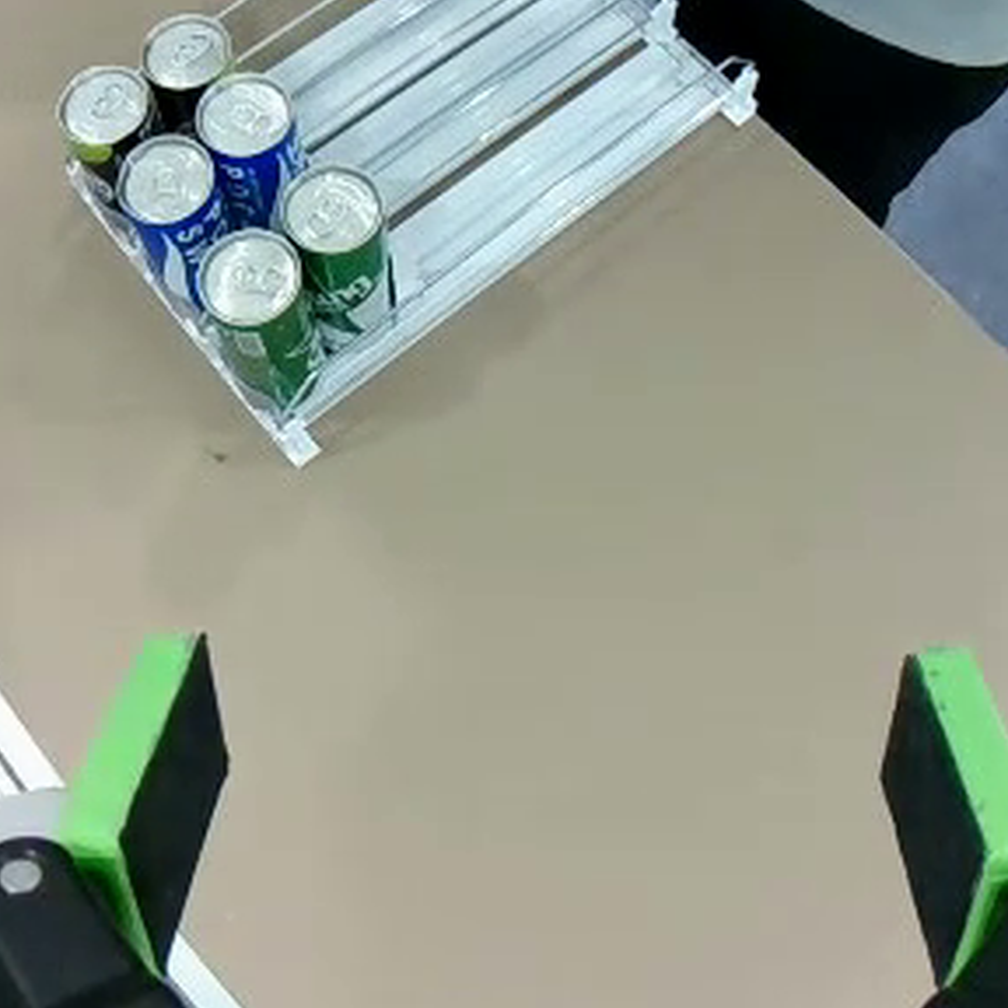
<question>Based on the photo, is the green can located at (250, 274) narrow enough to grip with fingers that open to 0.09 m?</question>
<answer>yes</answer>
<question>Vertically in the frame, which direction is the green can located at (250, 274) from the blue-and-white can located at (243, 117): down or up?</question>
<answer>down</answer>
<question>Determine whether the blue-and-white can located at (243, 117) must move left or right to become horizontally centred in the image.</question>
<answer>right</answer>
